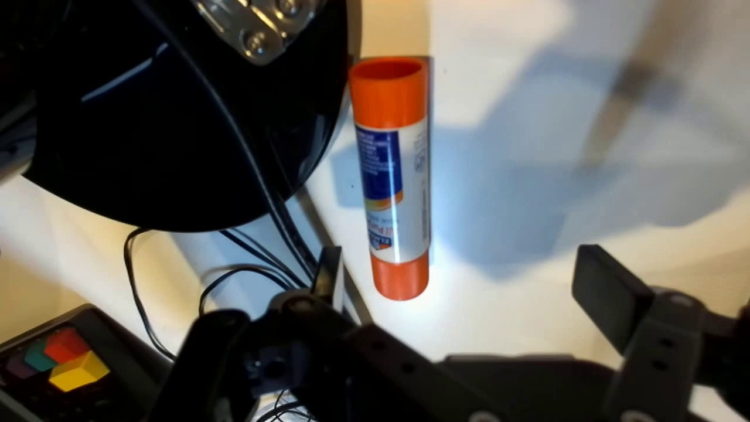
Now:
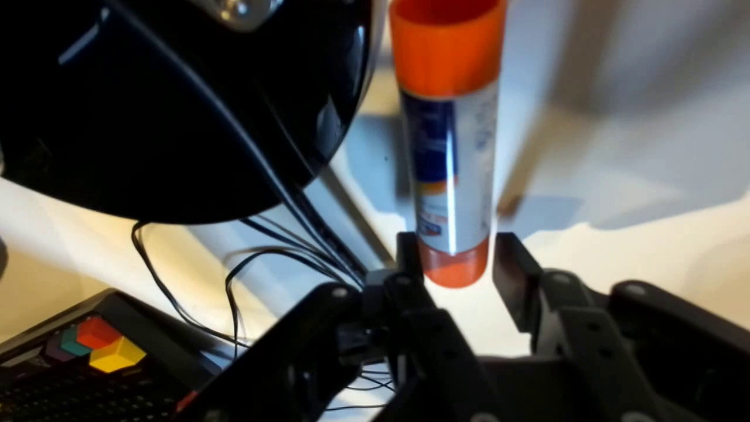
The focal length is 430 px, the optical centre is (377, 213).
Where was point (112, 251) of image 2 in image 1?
[101, 264]
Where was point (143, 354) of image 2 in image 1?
[106, 370]
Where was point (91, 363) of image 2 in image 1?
[51, 380]
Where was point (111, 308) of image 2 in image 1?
[84, 322]
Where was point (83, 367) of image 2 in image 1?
[41, 384]
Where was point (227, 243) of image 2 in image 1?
[208, 259]
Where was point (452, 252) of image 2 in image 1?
[397, 263]
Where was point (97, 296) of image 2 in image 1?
[73, 311]
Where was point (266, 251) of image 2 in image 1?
[242, 269]
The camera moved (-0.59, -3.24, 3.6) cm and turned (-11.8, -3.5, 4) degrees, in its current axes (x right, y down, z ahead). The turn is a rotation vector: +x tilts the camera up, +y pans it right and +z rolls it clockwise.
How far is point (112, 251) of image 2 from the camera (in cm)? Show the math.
Same point in image 1: (101, 264)
Lens distortion: small
Without the rotation = (101, 264) rotated by (11.8, 3.5, -4) degrees = (140, 192)
Parallax in y = 192 - 251 = -59 px
Pixels from centre = 192 - 213 = -21 px
Depth = (focal length * move down - pixels from centre * move ahead) / parallax = (430 * (-3.24) - (-21) * 3.6) / (-59) = (-1393.2 - (-75.6)) / (-59) = -1317.6 / (-59) = 22.3 cm
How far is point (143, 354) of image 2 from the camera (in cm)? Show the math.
Same point in image 1: (106, 370)
Lens distortion: small
Without the rotation = (106, 370) rotated by (11.8, 3.5, -4) degrees = (162, 288)
Parallax in y = 288 - 354 = -66 px
Pixels from centre = 288 - 213 = 75 px
Depth = (focal length * move down - pixels from centre * move ahead) / parallax = (430 * (-3.24) - 75 * 3.6) / (-66) = (-1393.2 - 270) / (-66) = -1663.2 / (-66) = 25.2 cm
